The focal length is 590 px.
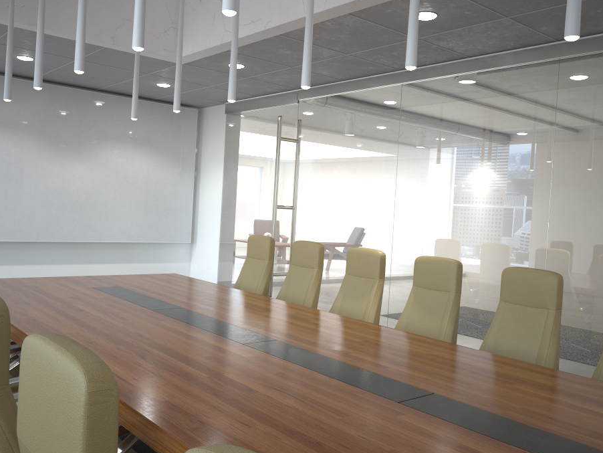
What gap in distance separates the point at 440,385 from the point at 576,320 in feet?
10.8

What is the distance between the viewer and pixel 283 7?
18.6 ft

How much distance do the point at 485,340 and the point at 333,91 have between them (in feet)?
16.0

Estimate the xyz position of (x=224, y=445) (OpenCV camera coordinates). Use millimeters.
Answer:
(-106, 303, 824)

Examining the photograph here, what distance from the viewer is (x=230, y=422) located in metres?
2.28

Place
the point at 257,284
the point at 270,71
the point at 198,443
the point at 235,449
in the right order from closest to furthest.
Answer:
the point at 235,449 < the point at 198,443 < the point at 257,284 < the point at 270,71

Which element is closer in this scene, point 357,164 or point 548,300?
point 548,300

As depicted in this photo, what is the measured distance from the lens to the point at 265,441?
2.11m

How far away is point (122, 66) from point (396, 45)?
12.6 feet

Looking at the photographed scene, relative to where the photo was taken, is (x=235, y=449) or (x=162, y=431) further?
(x=162, y=431)

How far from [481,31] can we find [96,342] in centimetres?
442

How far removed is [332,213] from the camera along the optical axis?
8.25m

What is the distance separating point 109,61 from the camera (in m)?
7.70

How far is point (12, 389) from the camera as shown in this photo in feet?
12.9

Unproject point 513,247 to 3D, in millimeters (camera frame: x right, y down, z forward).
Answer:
(2191, 221, 6157)

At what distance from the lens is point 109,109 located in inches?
388

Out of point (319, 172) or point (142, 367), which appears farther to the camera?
point (319, 172)

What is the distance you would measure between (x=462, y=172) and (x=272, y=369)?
14.1 ft

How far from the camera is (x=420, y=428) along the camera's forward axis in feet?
7.67

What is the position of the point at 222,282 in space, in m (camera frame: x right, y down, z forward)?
(-1.38, 0.98, 10.35)

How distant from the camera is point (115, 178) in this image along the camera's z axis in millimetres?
10004

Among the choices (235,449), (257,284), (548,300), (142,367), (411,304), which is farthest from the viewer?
(257,284)

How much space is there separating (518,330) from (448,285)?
67 cm
